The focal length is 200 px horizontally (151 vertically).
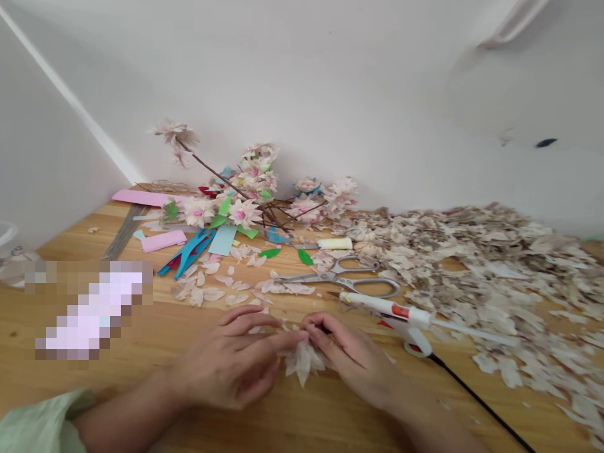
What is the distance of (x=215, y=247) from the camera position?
0.372m

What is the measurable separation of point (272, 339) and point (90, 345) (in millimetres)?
265

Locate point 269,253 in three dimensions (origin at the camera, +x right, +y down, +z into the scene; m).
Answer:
(-0.066, 0.072, 0.403)

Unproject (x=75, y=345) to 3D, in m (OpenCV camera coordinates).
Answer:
(-0.286, 0.207, 0.189)

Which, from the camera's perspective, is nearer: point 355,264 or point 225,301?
point 225,301

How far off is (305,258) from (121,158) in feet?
1.923

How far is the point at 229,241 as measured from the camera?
0.396m

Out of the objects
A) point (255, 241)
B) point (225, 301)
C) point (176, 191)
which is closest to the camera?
point (225, 301)

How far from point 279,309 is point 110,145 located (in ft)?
2.145

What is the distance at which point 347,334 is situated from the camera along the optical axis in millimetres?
224

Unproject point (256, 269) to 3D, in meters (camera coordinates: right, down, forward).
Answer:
(-0.083, 0.106, 0.362)

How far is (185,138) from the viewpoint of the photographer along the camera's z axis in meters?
0.348

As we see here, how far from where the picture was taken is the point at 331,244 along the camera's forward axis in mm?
455

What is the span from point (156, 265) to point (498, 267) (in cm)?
68.9

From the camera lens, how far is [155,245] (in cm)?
33.1

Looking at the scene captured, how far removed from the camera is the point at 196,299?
27.8 centimetres

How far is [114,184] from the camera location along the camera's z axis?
1.312ft

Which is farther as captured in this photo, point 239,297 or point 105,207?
point 105,207

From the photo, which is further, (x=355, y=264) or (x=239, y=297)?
(x=355, y=264)

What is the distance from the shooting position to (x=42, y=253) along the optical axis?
0.243m

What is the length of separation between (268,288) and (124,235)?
0.322 metres

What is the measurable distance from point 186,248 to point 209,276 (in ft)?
0.264

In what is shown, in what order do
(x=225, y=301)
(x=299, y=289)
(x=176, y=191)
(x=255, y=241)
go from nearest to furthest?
(x=225, y=301), (x=299, y=289), (x=255, y=241), (x=176, y=191)
